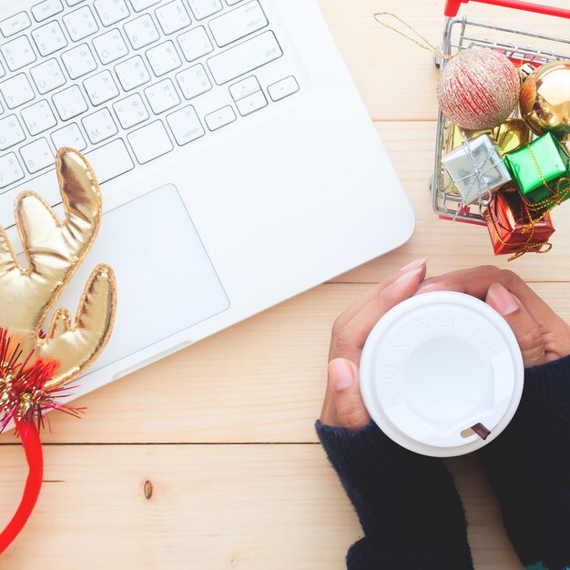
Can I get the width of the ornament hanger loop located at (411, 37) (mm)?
8mm
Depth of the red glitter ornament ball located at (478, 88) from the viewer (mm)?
468mm
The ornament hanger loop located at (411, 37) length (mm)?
59mm
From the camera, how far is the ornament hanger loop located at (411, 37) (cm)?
61.5cm
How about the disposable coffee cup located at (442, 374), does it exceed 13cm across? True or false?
false
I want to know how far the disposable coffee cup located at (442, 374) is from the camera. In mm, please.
537mm
